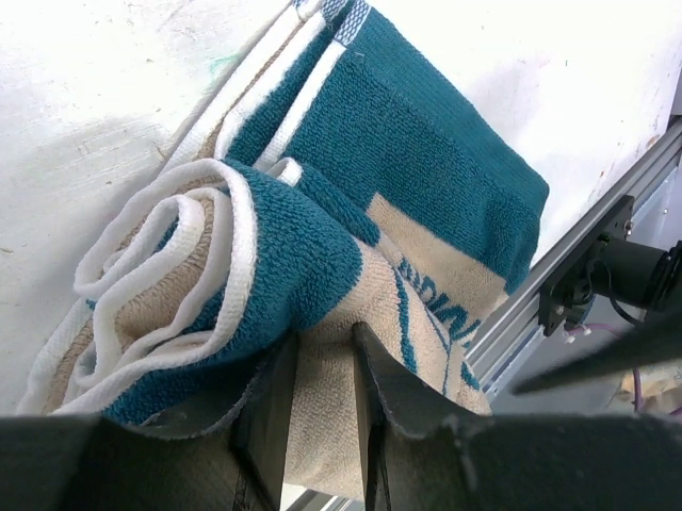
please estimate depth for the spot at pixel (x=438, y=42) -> 198 millimeters or so.
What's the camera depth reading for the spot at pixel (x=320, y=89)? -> Around 139 millimeters.
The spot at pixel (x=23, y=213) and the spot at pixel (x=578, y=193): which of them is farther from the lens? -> The spot at pixel (x=578, y=193) is farther.
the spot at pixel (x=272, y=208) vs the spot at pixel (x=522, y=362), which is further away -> The spot at pixel (x=522, y=362), by depth.
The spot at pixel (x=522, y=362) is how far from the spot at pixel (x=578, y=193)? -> About 173 millimeters.
